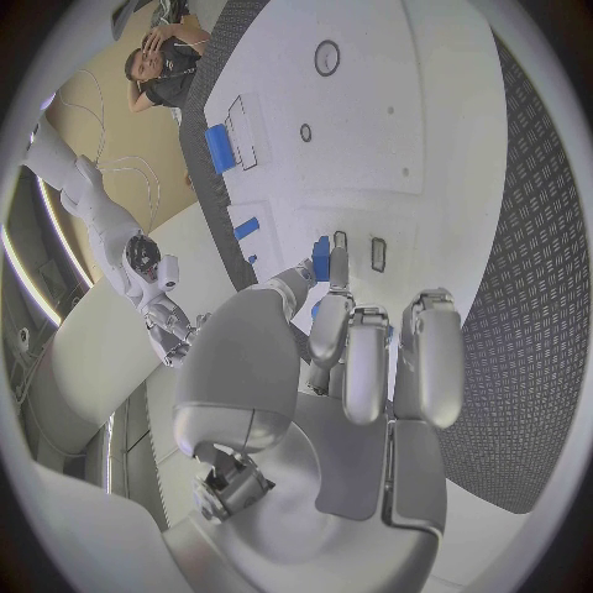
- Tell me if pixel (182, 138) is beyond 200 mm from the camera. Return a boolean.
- True
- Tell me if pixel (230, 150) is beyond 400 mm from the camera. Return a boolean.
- False
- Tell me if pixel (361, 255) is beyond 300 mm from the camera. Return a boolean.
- False
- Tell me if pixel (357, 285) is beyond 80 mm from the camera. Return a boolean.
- True
